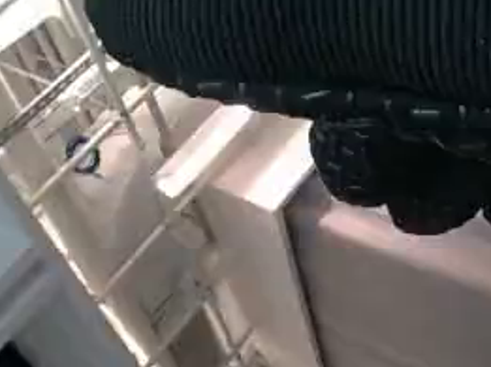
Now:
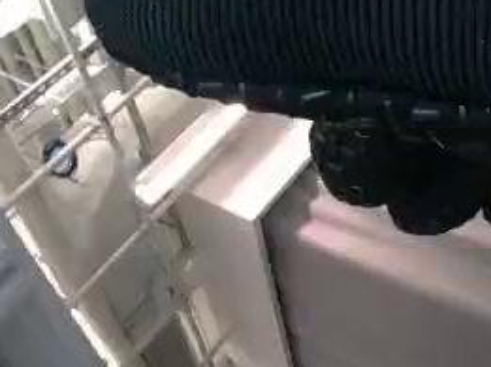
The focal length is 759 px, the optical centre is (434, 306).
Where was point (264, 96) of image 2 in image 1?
on the gripper
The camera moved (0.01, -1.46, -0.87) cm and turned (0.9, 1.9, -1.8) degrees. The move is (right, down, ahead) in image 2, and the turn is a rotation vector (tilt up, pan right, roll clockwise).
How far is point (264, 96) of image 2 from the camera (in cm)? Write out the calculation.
Same point in image 1: it moves with the camera, so can't triangulate
Estimated depth ≈ 7.7 cm
